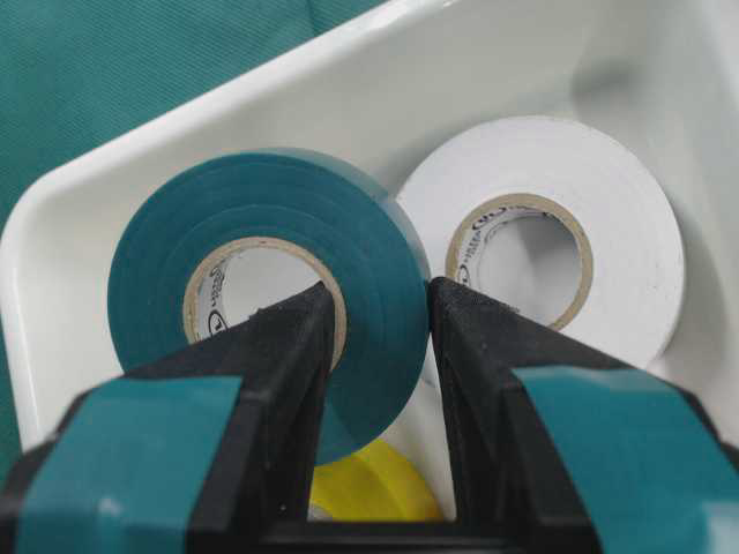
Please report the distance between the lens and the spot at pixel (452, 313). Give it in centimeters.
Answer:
approximately 12.7 centimeters
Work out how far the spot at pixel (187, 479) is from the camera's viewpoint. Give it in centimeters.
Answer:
approximately 8.6 centimeters
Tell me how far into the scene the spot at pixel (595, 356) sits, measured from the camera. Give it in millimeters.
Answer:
approximately 111 millimeters
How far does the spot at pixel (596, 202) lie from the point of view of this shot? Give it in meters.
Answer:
approximately 0.169 meters
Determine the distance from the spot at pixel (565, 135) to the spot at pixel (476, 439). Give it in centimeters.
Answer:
approximately 8.9 centimeters
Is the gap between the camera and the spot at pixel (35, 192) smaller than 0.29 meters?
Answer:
yes
